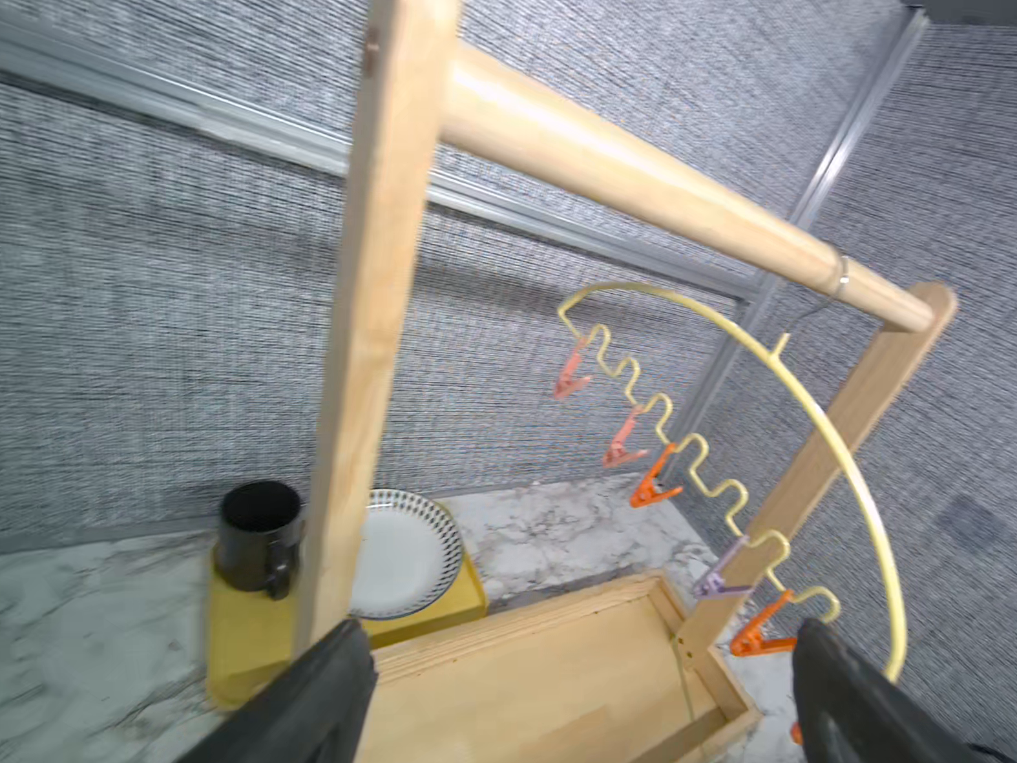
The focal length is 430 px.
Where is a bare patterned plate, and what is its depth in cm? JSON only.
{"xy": [410, 556], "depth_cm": 61.9}
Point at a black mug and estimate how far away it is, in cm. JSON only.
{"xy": [259, 513], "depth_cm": 52.8}
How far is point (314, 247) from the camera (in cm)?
50.8
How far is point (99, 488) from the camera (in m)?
0.516
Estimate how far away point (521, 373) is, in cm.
74.8
